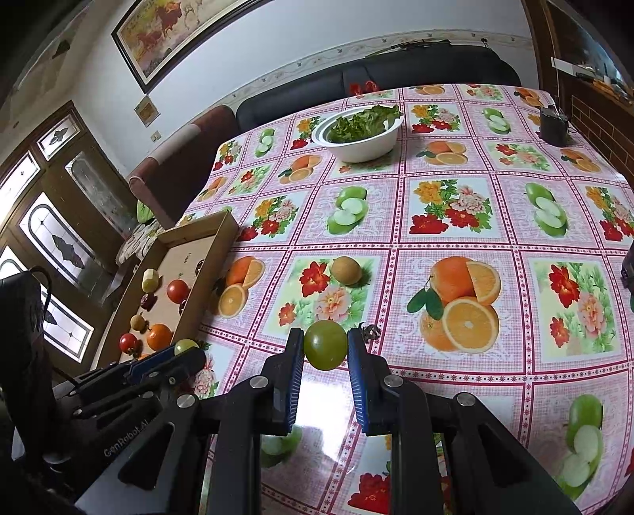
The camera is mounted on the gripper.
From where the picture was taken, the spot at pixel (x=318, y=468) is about 13 cm away.
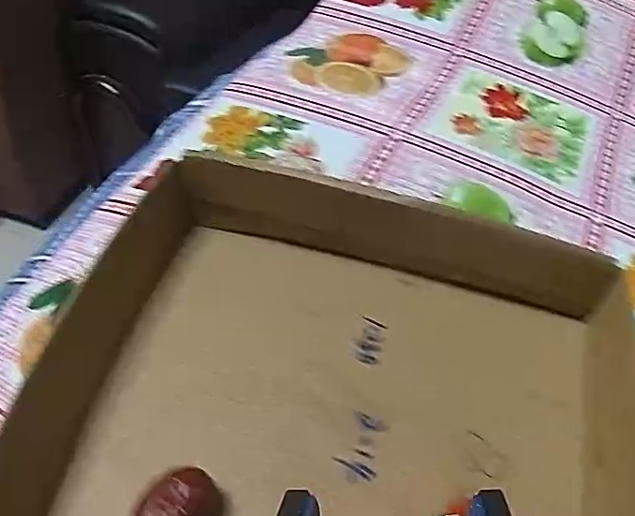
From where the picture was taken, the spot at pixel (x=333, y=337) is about 23 cm away.
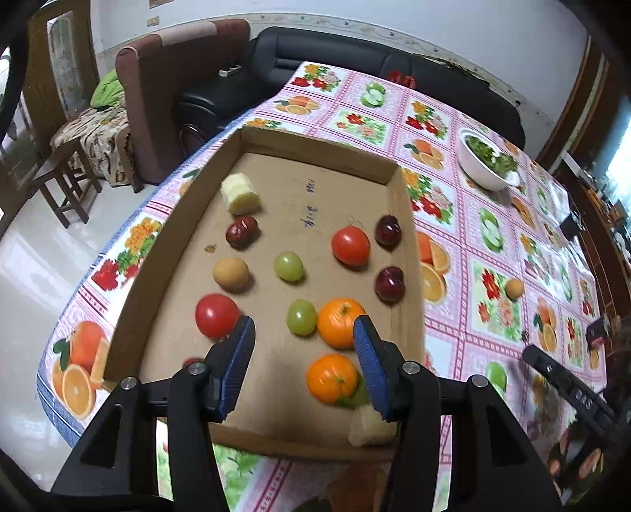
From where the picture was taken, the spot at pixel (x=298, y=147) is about 27 cm away.
